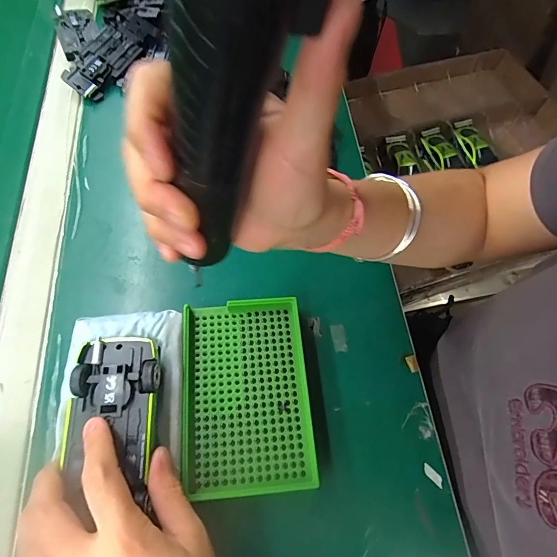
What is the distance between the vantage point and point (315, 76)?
0.13 metres

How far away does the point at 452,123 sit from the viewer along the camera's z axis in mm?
715

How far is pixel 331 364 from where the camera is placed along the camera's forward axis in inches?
12.34

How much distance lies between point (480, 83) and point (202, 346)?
86.8cm

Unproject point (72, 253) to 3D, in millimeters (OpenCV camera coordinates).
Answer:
(-185, -22, 343)

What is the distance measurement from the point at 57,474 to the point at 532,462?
257 millimetres

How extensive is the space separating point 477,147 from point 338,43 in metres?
0.69

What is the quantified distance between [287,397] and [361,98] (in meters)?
0.69

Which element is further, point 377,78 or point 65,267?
point 377,78

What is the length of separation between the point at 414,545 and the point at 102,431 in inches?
8.76

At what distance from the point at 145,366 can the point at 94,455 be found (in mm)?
63

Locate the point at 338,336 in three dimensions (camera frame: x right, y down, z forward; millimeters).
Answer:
(51, 49, 324)

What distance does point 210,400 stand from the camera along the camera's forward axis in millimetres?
284

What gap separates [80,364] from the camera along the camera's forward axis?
0.837 ft

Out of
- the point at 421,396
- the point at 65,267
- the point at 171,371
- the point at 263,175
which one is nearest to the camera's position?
the point at 263,175

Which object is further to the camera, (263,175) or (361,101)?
(361,101)

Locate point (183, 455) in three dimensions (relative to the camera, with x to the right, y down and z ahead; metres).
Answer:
(-0.064, 0.118, 0.255)

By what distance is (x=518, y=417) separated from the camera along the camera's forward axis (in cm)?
20.0

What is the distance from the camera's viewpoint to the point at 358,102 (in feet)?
2.55

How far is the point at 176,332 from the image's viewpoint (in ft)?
0.95

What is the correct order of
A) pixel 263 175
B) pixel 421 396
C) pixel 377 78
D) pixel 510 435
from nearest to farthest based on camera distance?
pixel 263 175
pixel 510 435
pixel 421 396
pixel 377 78

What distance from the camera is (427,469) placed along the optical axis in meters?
0.28

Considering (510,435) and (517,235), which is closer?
(510,435)
